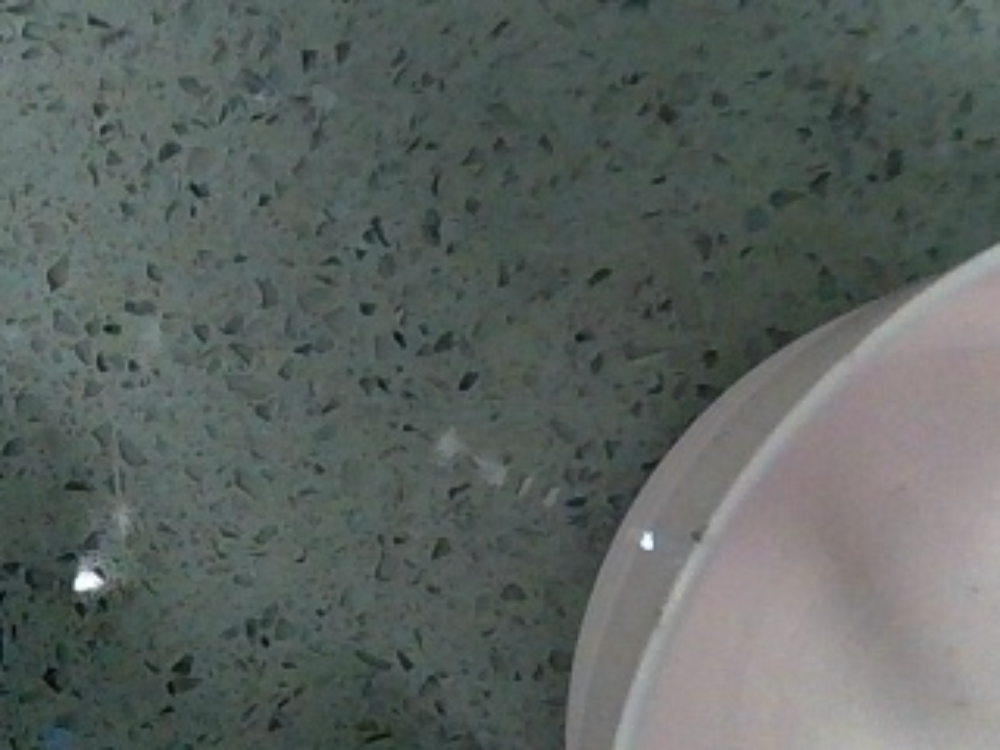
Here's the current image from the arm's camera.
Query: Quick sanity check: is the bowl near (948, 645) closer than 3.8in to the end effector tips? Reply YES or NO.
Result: YES.
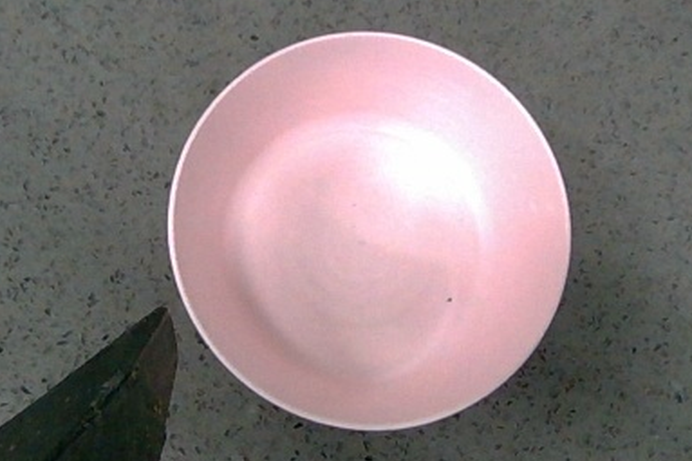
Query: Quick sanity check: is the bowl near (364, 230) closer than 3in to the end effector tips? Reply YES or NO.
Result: NO.
